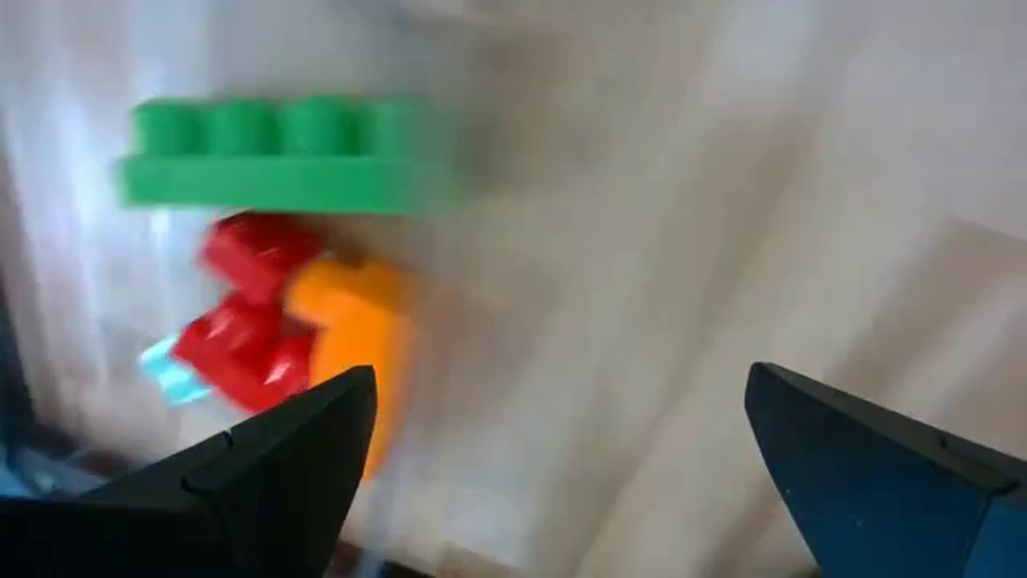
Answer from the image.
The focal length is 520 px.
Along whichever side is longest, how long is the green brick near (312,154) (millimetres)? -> Probably 107 mm.
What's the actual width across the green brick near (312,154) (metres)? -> Best guess: 0.039 m.
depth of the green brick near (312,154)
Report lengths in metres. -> Around 0.180 m.
